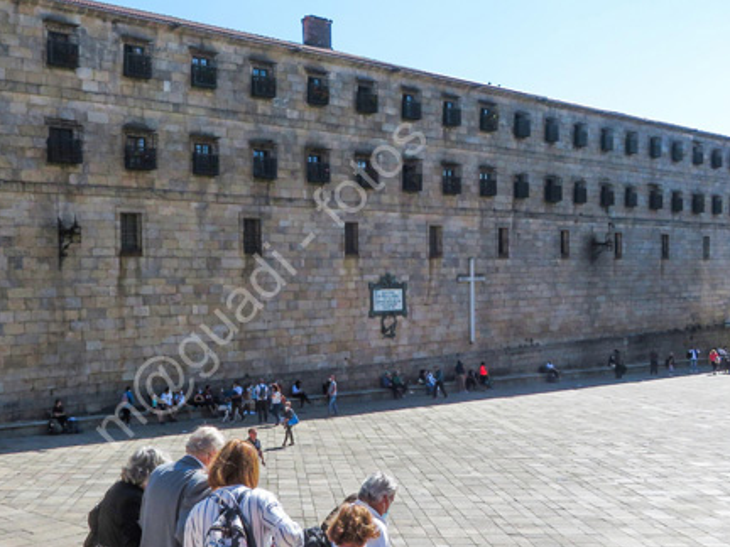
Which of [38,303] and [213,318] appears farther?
[213,318]

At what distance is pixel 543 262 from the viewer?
1416 inches

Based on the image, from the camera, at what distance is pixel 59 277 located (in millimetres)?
20570

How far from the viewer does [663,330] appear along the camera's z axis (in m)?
42.1

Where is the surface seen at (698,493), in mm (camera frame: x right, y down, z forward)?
(5460, 3662, 13681)

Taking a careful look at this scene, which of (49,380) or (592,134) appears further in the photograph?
(592,134)

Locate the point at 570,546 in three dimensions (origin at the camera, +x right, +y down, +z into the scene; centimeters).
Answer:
(260, 350, 1035)

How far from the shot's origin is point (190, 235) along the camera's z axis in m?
23.5

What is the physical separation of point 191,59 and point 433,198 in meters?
11.5

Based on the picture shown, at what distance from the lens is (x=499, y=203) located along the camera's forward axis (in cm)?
3409

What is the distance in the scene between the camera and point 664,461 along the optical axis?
54.3 feet

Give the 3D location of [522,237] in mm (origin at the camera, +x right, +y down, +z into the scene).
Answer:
(6708, -1550, 35111)

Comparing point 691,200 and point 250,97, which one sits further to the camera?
point 691,200

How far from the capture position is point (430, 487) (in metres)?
13.8

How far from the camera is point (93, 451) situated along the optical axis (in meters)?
17.3

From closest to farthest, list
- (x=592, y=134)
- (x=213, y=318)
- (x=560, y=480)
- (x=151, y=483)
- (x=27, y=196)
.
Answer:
(x=151, y=483), (x=560, y=480), (x=27, y=196), (x=213, y=318), (x=592, y=134)

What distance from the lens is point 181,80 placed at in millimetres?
23505

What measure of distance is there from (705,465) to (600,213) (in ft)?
79.7

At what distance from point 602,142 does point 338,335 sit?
19107mm

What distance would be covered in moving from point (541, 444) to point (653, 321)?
2535cm

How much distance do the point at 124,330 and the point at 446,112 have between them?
16.4 metres

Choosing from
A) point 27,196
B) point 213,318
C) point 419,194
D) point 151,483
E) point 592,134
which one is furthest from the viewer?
point 592,134

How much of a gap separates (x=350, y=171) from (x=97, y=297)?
35.3 feet
